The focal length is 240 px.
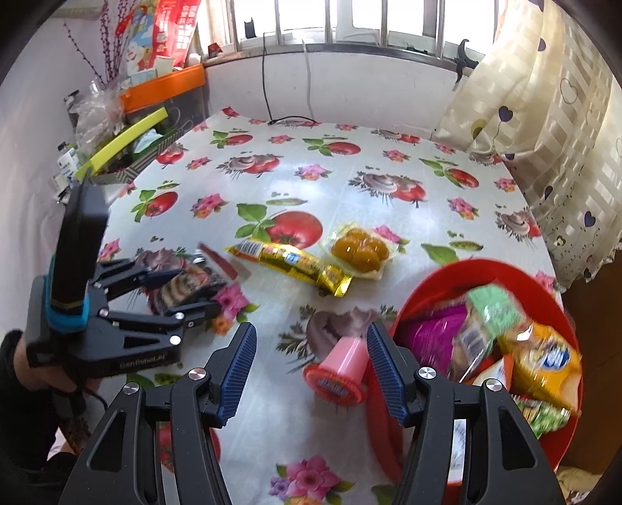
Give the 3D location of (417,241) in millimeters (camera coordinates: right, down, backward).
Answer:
(127, -27, -263)

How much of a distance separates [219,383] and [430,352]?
122 millimetres

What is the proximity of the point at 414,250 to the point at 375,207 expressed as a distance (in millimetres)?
83

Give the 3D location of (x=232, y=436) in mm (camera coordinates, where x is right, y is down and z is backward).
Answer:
(-61, 134, -144)

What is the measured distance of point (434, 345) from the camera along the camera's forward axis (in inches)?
5.18

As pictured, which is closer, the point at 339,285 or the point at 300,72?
the point at 339,285

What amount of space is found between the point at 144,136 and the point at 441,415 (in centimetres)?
72.0

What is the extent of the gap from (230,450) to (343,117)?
0.705 m

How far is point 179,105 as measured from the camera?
1.703 ft

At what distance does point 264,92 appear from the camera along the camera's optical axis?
1.835ft

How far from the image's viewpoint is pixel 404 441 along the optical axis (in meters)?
0.094

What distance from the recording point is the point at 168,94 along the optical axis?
1.473ft

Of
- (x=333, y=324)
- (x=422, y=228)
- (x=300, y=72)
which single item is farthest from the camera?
(x=300, y=72)

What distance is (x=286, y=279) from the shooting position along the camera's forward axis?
0.770ft

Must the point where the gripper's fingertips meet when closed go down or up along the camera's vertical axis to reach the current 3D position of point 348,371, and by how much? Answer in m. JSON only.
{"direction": "down", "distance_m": 0.033}

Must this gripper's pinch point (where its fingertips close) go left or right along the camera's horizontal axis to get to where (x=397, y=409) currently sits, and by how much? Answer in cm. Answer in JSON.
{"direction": "right", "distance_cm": 3.0}

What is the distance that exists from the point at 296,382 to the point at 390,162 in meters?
0.384

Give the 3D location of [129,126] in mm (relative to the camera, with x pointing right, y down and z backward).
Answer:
(-608, -464, -525)

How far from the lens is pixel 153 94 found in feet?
1.413

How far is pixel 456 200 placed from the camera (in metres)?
0.318

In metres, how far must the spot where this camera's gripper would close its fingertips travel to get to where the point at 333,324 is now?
0.078

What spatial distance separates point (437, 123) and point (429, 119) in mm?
22

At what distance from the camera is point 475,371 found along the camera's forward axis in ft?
0.412

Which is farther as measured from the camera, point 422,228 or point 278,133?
point 278,133

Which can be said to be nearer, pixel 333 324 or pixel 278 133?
pixel 333 324

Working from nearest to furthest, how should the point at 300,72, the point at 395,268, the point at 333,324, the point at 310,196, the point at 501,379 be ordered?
the point at 501,379 → the point at 333,324 → the point at 395,268 → the point at 310,196 → the point at 300,72

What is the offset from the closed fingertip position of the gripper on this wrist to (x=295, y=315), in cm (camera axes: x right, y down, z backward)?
(-1.5, 0.9, -8.1)
